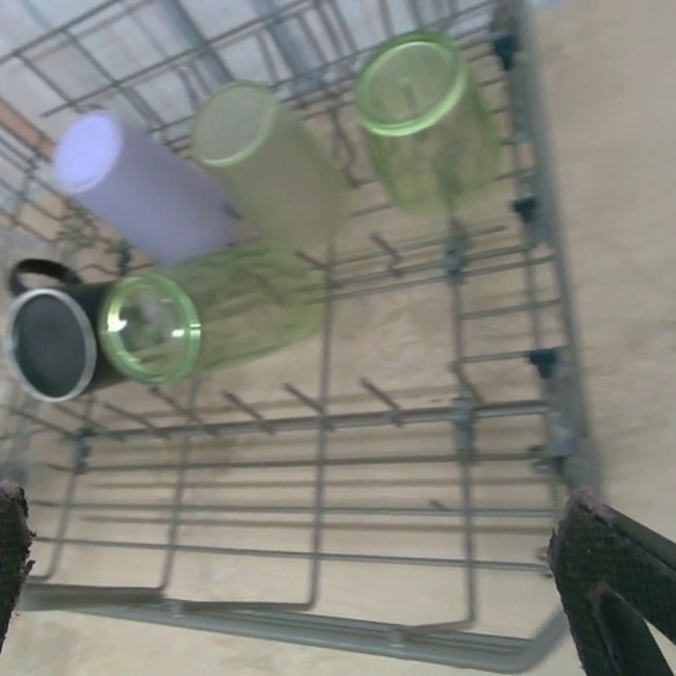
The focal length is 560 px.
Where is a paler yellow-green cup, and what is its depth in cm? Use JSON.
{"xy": [424, 119], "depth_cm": 29.6}
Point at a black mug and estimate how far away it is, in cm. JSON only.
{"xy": [52, 348], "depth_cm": 38.3}
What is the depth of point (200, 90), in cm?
58.9
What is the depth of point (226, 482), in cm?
41.2
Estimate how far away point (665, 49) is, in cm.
38.8
